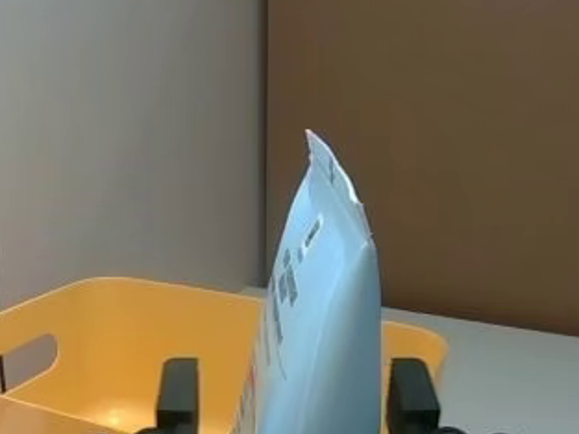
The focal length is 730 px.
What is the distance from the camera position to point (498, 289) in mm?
825

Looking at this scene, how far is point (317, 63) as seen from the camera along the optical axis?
2.811 ft

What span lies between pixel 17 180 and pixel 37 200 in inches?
1.13

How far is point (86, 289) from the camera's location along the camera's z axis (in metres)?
0.58

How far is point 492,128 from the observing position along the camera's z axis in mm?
789

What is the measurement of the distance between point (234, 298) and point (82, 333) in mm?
130

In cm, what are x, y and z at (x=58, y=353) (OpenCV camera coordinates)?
(-17.9, 10.6, 55.4)

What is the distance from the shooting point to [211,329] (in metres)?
0.57

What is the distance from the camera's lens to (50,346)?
0.60m

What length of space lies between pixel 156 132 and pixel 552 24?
40.8cm

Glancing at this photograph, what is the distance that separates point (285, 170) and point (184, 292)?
354 mm

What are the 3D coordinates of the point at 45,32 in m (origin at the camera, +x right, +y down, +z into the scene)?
(-0.190, -0.143, 0.565)

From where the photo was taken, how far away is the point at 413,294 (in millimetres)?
871

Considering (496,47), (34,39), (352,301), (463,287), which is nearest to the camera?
(352,301)

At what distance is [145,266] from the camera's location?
2.371ft

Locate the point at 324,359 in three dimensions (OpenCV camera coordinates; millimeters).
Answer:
(6, 26, 133)

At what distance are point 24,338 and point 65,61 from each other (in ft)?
0.74

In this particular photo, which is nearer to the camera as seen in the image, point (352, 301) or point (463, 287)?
point (352, 301)

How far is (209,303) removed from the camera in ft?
1.88

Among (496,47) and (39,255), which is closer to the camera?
(39,255)

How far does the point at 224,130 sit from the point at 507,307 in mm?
379

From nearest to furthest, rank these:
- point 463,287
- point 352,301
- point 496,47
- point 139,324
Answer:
point 352,301 → point 139,324 → point 496,47 → point 463,287

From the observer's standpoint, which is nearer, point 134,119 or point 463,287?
point 134,119
